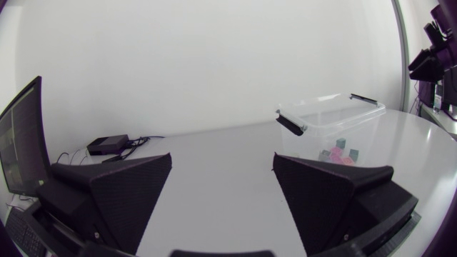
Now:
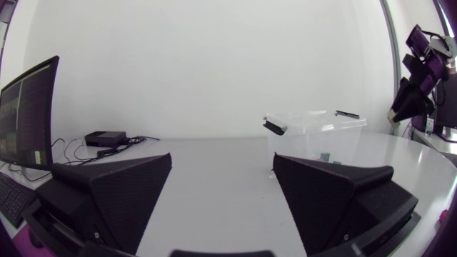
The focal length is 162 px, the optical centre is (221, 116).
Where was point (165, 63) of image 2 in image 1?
[157, 55]
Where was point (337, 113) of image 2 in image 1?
[352, 96]
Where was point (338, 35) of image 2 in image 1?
[340, 8]
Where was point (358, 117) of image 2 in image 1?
[376, 103]
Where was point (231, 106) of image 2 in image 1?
[235, 92]
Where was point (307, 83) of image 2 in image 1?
[313, 60]
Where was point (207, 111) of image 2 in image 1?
[210, 101]
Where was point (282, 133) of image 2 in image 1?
[300, 133]
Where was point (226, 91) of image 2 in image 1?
[227, 77]
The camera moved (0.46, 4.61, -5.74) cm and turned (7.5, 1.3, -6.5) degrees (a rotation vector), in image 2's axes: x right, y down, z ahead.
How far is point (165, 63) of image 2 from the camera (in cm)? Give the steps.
Match in image 1: (157, 55)
Lens distortion: too large to triangulate
Depth ≈ 74.0 cm
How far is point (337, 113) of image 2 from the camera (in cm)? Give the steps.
Match in image 1: (352, 96)
Lens distortion: too large to triangulate
Depth ≈ 44.9 cm
